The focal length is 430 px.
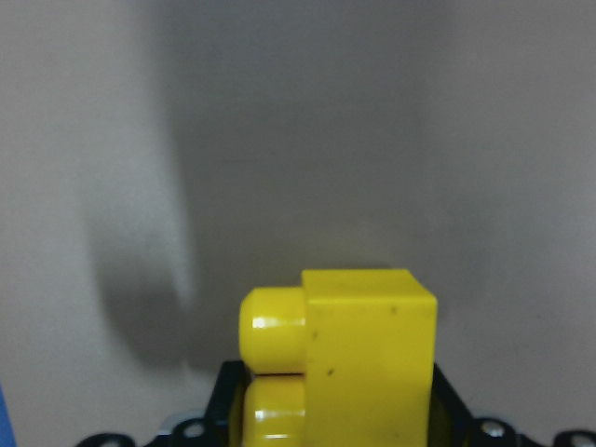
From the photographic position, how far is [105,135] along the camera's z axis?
135mm

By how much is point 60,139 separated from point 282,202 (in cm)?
7.2

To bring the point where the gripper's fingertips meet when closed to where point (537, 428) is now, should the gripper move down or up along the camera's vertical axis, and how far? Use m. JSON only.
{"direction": "down", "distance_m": 0.025}

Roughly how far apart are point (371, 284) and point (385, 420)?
0.132 feet

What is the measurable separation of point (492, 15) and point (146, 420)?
0.599ft

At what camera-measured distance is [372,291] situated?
12.8 centimetres

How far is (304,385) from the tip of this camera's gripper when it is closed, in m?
0.037

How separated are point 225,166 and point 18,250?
0.236 feet

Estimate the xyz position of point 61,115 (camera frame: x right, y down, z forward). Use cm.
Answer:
(-7.3, -3.4, 13.3)

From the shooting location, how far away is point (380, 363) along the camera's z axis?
0.125 meters

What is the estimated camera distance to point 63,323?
0.474 feet

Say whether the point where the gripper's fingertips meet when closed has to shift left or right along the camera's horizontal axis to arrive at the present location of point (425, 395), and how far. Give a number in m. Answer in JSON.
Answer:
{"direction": "right", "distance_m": 0.025}

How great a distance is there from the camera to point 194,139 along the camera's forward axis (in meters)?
0.138

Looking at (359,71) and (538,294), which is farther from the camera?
(538,294)

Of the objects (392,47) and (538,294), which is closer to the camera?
(392,47)

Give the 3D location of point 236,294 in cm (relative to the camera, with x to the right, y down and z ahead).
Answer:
(-2.2, 2.4, 14.9)

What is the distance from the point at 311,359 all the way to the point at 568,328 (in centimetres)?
10.9

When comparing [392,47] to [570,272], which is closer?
[392,47]

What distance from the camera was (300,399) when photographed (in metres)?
0.134

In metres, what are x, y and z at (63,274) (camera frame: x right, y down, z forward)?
(-0.078, 0.016, 0.141)

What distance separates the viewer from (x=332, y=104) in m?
0.141

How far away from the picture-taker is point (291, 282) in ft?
0.494

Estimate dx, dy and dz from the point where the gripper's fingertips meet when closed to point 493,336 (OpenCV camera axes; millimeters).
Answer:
(61, -15, 3)

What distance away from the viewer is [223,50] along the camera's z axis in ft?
0.441

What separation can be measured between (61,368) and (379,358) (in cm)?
10.7
